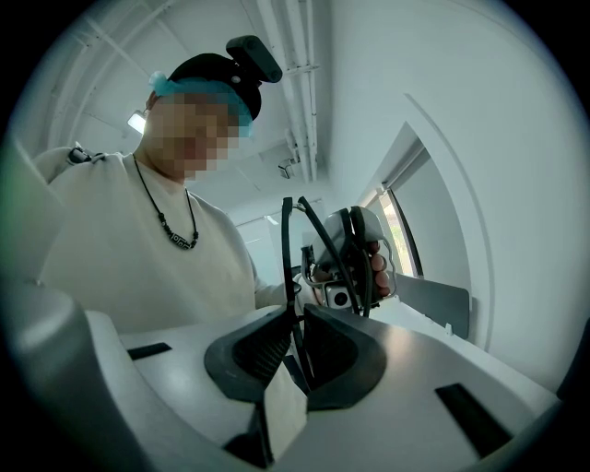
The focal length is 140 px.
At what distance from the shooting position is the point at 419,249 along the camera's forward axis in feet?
3.01

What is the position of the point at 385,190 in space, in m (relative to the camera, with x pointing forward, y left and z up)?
(1.149, -0.839, 0.422)

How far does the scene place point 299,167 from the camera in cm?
268.1

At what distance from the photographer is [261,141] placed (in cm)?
234.5

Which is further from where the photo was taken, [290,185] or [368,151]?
[290,185]

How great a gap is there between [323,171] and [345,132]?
5.044 feet

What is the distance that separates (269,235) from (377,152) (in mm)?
2172

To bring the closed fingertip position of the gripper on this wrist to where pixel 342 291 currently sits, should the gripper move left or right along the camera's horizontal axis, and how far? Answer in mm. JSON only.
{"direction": "right", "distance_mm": 68}

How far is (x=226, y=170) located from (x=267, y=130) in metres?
1.41

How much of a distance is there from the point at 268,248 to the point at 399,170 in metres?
2.27

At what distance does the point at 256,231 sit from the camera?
8.588ft

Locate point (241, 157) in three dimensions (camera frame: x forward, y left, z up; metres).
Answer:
(2.618, 1.185, 1.665)

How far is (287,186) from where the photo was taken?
2.75m

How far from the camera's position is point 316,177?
2.74m

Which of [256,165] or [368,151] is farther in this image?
[256,165]

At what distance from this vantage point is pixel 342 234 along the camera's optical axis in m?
0.11

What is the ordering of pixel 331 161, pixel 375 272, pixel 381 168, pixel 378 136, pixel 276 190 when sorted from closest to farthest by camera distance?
pixel 375 272
pixel 378 136
pixel 381 168
pixel 331 161
pixel 276 190

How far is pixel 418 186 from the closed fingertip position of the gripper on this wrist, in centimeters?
114.7

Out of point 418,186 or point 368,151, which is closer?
point 418,186

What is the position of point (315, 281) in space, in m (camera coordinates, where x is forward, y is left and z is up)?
(0.212, -0.029, -0.075)

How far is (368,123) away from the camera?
0.78 meters

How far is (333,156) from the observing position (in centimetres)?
196.2

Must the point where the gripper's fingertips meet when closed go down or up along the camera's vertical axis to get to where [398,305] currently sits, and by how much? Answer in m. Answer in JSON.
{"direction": "down", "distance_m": 0.476}

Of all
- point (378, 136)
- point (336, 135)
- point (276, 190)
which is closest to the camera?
point (378, 136)

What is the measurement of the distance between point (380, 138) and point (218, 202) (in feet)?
10.14

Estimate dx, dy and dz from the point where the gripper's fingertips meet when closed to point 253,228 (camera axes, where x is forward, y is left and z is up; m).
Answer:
(2.529, 0.862, 0.184)

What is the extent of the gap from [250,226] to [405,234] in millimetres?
2480
